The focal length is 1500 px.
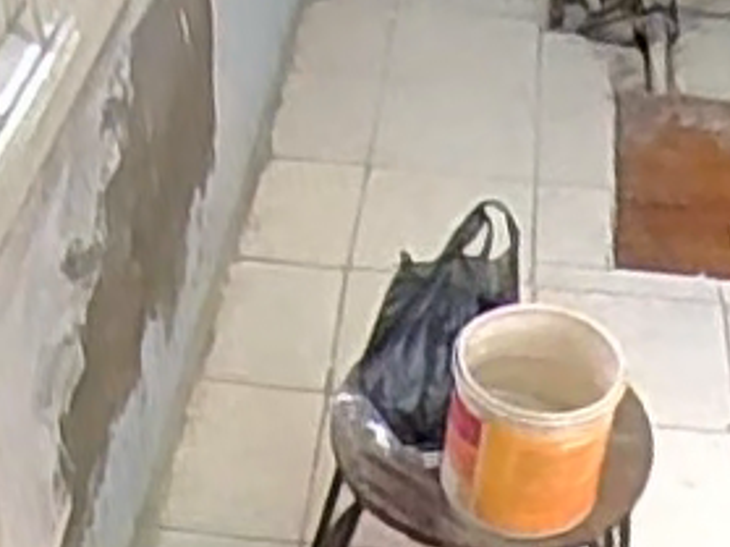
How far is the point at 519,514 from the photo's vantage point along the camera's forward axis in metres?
1.428

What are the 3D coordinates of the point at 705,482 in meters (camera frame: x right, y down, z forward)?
(0.474, 0.293, 2.104)

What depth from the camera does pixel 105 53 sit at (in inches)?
64.10

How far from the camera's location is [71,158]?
60.81 inches

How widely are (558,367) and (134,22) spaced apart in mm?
685

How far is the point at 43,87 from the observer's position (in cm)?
144.5

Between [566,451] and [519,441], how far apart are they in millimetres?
50

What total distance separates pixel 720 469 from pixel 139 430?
833 millimetres

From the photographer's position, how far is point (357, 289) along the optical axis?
8.534 ft

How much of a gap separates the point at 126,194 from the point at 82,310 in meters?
0.203

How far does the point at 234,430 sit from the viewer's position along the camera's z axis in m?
2.235

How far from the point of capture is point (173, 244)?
196.5cm

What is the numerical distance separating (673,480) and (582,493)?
2.343 feet

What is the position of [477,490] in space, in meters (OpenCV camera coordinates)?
(0.106, 0.205, 1.409)

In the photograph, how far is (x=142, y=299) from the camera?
6.096 feet

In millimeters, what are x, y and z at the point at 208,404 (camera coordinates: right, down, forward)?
(-237, 198, 2246)

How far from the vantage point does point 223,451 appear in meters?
2.194
